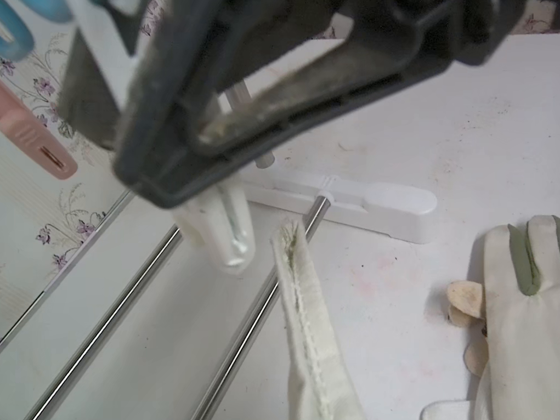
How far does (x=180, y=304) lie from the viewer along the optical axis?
16.54 inches

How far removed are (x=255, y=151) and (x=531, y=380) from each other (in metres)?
0.26

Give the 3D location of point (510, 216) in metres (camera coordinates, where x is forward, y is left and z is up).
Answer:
(0.357, -0.233, -0.007)

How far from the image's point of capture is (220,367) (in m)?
0.34

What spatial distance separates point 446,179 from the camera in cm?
41.3

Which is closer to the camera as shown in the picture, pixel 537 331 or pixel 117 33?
pixel 117 33

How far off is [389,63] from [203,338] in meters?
0.35

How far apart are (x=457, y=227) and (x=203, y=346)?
11.26 inches

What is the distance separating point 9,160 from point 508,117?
2.064 feet

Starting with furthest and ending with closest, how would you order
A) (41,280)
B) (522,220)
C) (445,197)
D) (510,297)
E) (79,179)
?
(79,179) > (41,280) > (445,197) > (522,220) > (510,297)

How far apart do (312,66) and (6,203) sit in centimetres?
55.1

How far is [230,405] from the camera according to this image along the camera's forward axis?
32.5cm

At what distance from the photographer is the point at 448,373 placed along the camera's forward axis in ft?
0.93

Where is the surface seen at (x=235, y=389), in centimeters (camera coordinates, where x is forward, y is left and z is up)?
(33.4, 4.2, -15.8)

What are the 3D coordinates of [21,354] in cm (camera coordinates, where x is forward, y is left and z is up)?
(44.7, 30.5, -16.3)

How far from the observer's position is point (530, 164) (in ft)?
1.28

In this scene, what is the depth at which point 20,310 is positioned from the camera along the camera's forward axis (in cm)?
51.8

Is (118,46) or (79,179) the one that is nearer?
(118,46)

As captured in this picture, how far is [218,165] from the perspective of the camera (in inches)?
3.12

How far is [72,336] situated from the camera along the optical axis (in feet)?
1.45

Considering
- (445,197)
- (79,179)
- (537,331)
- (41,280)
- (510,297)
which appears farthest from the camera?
(79,179)

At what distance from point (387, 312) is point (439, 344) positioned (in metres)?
0.05

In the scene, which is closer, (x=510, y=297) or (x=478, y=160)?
(x=510, y=297)
